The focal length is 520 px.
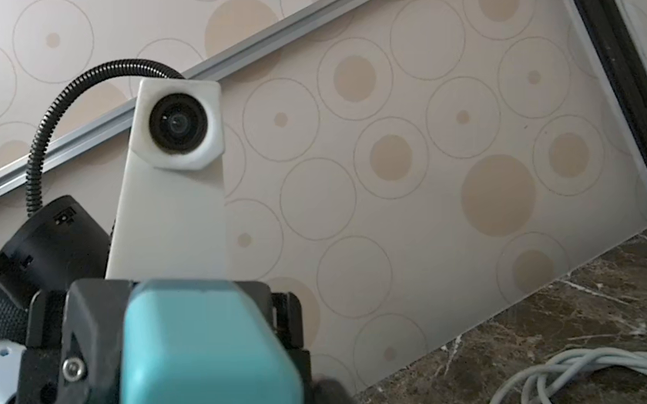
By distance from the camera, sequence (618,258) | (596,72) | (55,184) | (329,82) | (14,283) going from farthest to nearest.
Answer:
(596,72) → (618,258) → (329,82) → (55,184) → (14,283)

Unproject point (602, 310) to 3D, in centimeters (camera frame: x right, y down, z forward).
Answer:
(28.9, 10.1, 67.4)

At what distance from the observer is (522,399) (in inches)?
23.00

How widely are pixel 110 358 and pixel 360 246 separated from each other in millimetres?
637

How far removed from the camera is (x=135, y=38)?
617 millimetres

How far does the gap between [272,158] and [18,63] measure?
0.351 m

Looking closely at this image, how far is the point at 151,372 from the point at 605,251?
2.560 ft

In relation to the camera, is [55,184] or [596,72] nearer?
[55,184]

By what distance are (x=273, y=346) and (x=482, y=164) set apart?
28.65 inches

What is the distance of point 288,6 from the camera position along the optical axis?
2.184ft

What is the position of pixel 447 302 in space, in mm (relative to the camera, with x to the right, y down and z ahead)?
(156, 120, 794)

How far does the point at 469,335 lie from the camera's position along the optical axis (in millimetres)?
727

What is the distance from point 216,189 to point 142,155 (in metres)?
0.032

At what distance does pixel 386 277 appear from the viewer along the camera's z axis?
76.5 cm

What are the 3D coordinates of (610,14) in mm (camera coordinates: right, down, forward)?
(367, -240, 759)

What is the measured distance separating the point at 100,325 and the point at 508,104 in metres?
0.725

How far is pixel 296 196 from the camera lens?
71.2 centimetres

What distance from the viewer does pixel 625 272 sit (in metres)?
0.715

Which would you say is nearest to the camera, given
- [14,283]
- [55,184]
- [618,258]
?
[14,283]

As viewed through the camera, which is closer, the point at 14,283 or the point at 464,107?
the point at 14,283

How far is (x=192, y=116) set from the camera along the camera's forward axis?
19.0 centimetres

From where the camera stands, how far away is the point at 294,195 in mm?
711

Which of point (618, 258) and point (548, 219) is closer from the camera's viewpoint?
point (618, 258)
